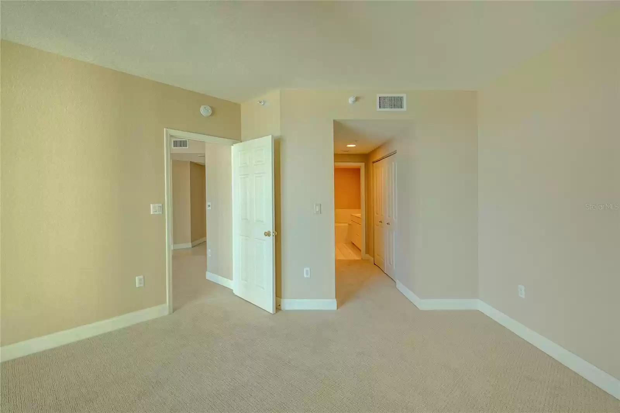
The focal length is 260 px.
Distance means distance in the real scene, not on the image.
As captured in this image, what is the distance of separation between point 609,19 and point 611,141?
830 mm

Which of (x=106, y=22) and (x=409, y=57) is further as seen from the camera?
(x=409, y=57)

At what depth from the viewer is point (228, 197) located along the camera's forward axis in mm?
3793

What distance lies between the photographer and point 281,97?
3.04m

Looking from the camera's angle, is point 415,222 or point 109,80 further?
point 415,222

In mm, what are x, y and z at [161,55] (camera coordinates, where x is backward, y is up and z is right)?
(-2281, 1350, -1322)

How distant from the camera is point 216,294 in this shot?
11.8 feet

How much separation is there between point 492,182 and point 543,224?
70cm

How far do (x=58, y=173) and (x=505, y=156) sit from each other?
14.1ft

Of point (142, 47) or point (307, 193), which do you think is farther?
point (307, 193)

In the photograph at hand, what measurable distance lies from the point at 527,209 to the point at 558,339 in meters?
1.10

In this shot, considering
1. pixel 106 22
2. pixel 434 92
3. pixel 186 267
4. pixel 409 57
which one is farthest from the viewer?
pixel 186 267

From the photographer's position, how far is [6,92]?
2072mm

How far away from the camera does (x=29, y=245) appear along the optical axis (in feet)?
7.14

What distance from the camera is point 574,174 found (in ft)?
6.54

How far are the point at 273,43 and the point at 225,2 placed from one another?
504 millimetres

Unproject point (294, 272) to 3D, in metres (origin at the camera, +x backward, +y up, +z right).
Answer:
(-3.09, -0.80, -0.19)

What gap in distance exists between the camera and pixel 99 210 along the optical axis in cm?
251

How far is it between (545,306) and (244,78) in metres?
3.58

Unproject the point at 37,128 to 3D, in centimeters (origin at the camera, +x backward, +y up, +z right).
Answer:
(-220, 67, -234)

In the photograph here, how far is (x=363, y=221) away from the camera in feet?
18.1

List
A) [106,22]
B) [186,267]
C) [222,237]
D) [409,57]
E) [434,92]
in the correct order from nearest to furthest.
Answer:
[106,22] < [409,57] < [434,92] < [222,237] < [186,267]

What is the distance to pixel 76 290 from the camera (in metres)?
2.40
